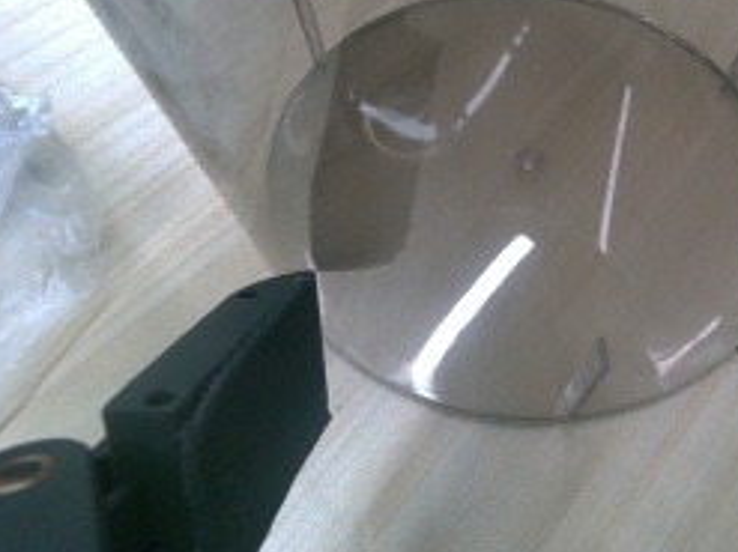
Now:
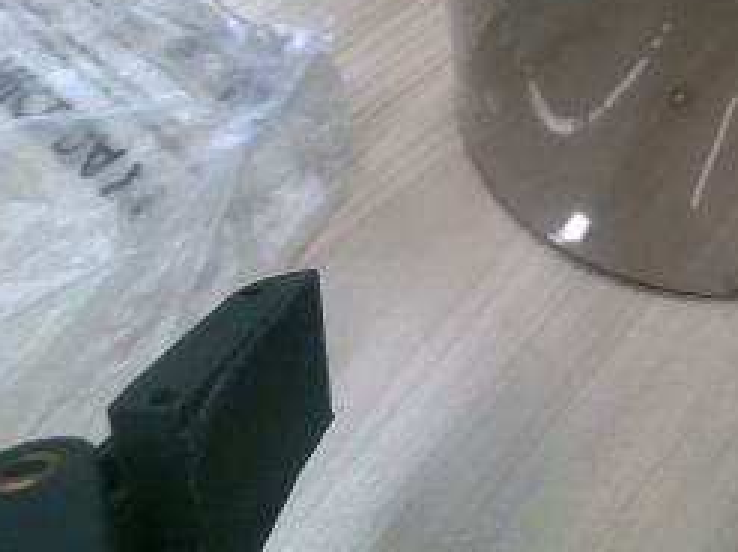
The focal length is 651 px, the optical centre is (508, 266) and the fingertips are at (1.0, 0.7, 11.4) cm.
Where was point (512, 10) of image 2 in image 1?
[331, 61]
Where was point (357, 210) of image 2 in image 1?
[118, 319]
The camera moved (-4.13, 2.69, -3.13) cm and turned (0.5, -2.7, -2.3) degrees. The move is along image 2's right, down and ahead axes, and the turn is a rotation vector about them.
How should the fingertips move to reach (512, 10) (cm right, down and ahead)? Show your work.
Same point in image 1: (331, 61)
Lens distortion: small
Corrected for the turn = (331, 61) rotated by (-0.5, 2.7, 2.3) degrees = (372, 63)
Shift in x = 372 - 512 = -140 px
Pixels from centre = 372 - 508 = -136 px
Depth = (focal length · move right - pixels from centre · move ahead) / shift = (651 · (-4.13) - (-136) · (-3.13)) / (-140) = (-2688.63 - 425.68) / (-140) = -3114.31 / (-140) = 22.2 cm
Right of the camera = (x - centre x) · depth / focal length = (512 - 508) · 22.2 / 651 = 0.1 cm
Down from the camera = (y - centre y) · depth / focal length = (10 - 266) · 22.2 / 651 = -8.7 cm
From the fingertips = (right, down, depth) - fingertips = (0.1, -8.7, 22.2) - (1.0, 0.7, 11.4) = (-0.9, -9.4, 10.8) cm
Would closing now pinch that exact spot? no
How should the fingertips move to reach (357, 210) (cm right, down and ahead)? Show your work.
Same point in image 1: (118, 319)
Lens distortion: small
Corrected for the turn = (118, 319) rotated by (-0.5, 2.7, 2.3) degrees = (156, 309)
Shift in x = 156 - 357 = -201 px
Pixels from centre = 156 - 508 = -352 px
Depth = (focal length · move right - pixels from centre · move ahead) / shift = (651 · (-4.13) - (-352) · (-3.13)) / (-201) = (-2688.63 - 1101.76) / (-201) = -3790.39 / (-201) = 18.9 cm
Right of the camera = (x - centre x) · depth / focal length = (357 - 508) · 18.9 / 651 = -4.4 cm
Down from the camera = (y - centre y) · depth / focal length = (210 - 266) · 18.9 / 651 = -1.6 cm
From the fingertips = (right, down, depth) - fingertips = (-4.4, -1.6, 18.9) - (1.0, 0.7, 11.4) = (-5.4, -2.3, 7.5) cm
Would closing now pinch that exact spot? no
